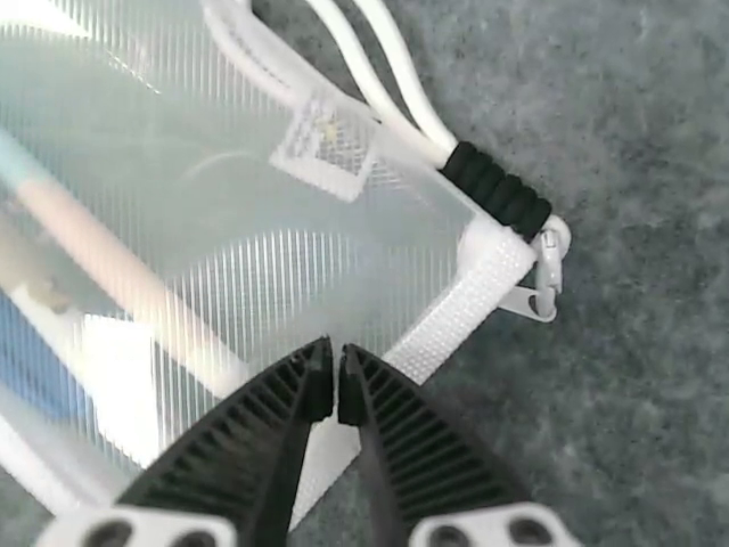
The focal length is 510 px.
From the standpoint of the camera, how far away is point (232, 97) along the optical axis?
0.573 feet

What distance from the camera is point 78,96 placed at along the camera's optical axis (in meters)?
0.175

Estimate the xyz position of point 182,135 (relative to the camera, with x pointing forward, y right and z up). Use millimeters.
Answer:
(176, -65, 48)

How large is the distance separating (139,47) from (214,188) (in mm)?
53

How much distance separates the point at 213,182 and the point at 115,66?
0.051m

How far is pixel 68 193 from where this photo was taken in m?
0.177

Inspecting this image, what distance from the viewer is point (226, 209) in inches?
6.86

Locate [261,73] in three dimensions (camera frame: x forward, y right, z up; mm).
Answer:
(176, -38, 68)

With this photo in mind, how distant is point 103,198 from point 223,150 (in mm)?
45

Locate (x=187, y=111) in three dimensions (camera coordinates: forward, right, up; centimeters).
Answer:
(17.4, -6.3, 5.5)

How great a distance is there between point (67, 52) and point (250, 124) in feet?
0.217

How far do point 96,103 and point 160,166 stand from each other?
0.099ft

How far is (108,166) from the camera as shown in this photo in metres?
0.176

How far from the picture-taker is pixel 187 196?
17.5 centimetres

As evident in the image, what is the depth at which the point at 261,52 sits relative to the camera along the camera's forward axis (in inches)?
6.89

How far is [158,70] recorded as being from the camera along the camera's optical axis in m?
0.173

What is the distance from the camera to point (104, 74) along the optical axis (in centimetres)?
17.4
